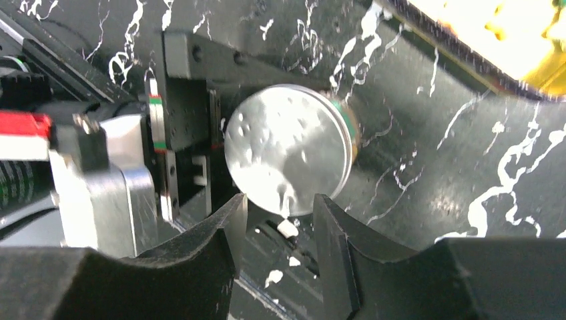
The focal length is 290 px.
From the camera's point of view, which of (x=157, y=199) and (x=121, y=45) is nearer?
(x=157, y=199)

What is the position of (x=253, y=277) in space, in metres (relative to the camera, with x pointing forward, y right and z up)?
(0.310, -0.032, -0.123)

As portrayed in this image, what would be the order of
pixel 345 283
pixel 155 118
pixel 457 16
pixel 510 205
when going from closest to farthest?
pixel 345 283, pixel 155 118, pixel 457 16, pixel 510 205

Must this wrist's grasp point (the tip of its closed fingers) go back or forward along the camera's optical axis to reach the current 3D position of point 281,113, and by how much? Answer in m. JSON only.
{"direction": "forward", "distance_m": 0.027}

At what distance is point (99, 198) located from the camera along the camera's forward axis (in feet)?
0.322

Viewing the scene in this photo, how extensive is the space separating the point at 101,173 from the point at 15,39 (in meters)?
0.390

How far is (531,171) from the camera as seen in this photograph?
0.629ft

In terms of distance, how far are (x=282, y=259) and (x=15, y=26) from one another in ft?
1.357

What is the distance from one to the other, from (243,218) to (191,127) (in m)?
0.072

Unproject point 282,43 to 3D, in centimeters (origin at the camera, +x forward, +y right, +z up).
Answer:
(23.0, -0.1, 9.6)

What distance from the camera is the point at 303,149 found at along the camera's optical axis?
0.177 meters

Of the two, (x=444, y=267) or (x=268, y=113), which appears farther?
(x=268, y=113)

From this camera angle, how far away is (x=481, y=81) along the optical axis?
0.188m

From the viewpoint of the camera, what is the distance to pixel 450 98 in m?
0.198

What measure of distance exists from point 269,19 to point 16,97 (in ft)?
0.616

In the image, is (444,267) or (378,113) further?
(378,113)

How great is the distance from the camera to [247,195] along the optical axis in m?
0.198

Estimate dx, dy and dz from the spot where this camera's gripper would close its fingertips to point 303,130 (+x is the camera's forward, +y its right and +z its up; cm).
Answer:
(2.5, 1.4, 3.9)

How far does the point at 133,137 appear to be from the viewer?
0.144 meters

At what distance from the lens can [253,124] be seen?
18.4 cm

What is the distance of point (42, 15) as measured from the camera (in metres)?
0.320

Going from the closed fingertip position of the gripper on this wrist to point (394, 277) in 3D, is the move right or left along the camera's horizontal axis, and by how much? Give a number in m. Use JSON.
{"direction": "right", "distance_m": 0.020}

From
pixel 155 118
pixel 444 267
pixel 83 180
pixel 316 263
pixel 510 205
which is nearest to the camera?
pixel 444 267

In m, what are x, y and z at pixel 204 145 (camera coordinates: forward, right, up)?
(0.201, -0.055, 0.012)

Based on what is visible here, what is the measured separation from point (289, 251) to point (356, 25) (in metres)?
0.208

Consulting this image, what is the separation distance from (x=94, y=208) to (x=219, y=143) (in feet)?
0.405

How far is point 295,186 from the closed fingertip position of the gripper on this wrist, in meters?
0.036
